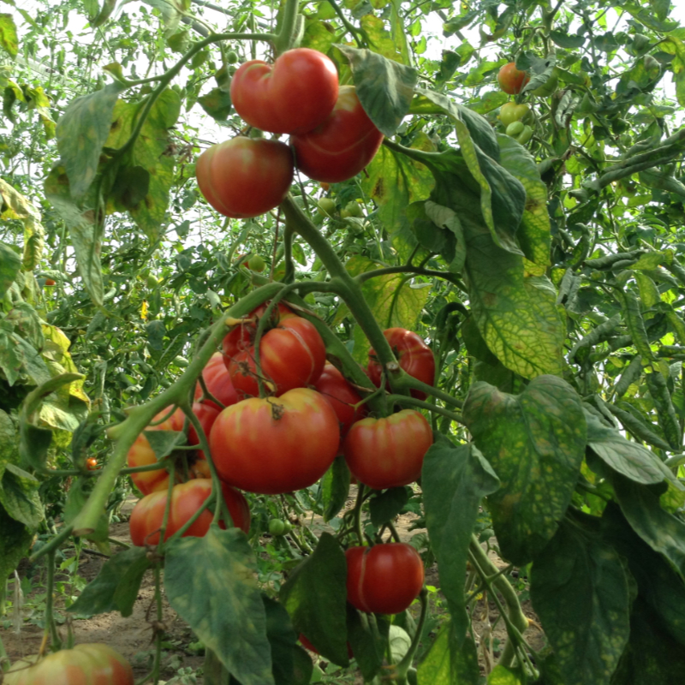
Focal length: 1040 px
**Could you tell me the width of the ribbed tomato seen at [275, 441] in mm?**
94

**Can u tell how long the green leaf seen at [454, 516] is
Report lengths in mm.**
136

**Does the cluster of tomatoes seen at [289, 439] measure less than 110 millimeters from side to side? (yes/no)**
no

